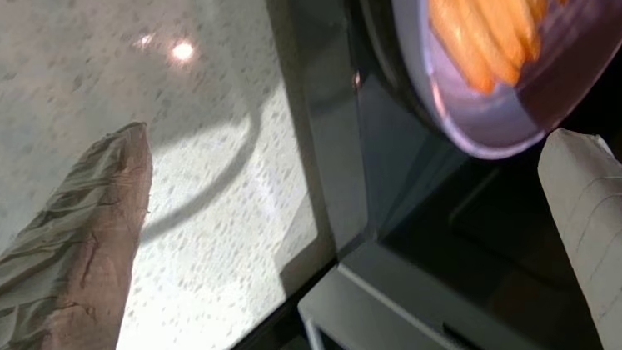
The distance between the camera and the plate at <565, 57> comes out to 22.6 cm.
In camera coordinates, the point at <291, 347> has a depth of 32.5 cm.
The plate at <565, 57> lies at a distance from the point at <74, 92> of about 19.1 cm.
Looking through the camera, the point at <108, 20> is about 17.8 cm away.
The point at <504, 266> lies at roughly 21.7 cm from the camera.
